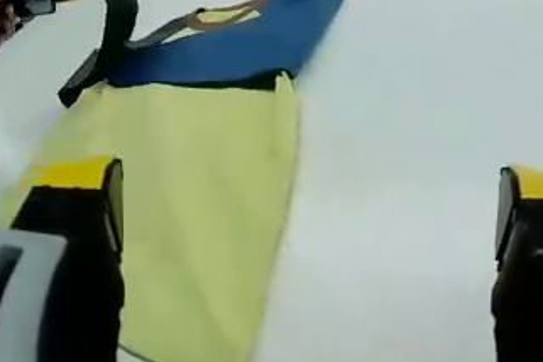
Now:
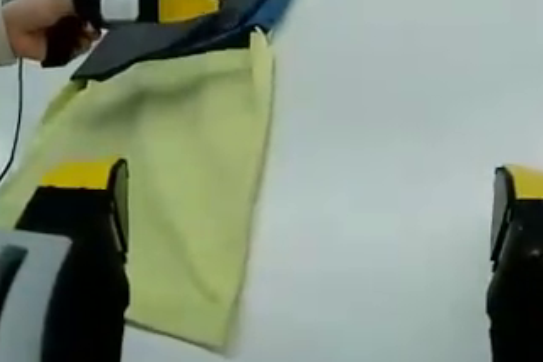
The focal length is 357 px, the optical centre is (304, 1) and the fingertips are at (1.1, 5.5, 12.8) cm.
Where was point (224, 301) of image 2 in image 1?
[242, 347]
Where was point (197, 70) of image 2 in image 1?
[218, 103]
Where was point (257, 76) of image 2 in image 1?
[282, 124]
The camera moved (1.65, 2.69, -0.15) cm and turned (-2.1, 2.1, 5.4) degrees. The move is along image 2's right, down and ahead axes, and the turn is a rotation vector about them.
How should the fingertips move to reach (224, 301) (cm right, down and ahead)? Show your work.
In image 1: (242, 347)
Lens distortion: too large to triangulate
Depth by eye ≈ 11.6 cm
Right of the camera ≈ -3.6 cm
Down from the camera ≈ 13.6 cm
From the fingertips = (right, down, depth) - fingertips = (-3.6, 13.6, 11.6) - (1.1, 5.5, 12.8) = (-4.7, 8.1, -1.2) cm
Would the fingertips close on that exact spot? no
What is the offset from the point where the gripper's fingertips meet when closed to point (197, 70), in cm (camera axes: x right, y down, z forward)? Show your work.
In image 1: (218, 103)
Lens distortion: too large to triangulate
Depth by eye ≈ 30.0 cm
Right of the camera ≈ -9.4 cm
Down from the camera ≈ 6.0 cm
From the fingertips = (right, down, depth) - fingertips = (-9.4, 6.0, 30.0) - (1.1, 5.5, 12.8) = (-10.5, 0.5, 17.2) cm
Would the fingertips close on that exact spot? no
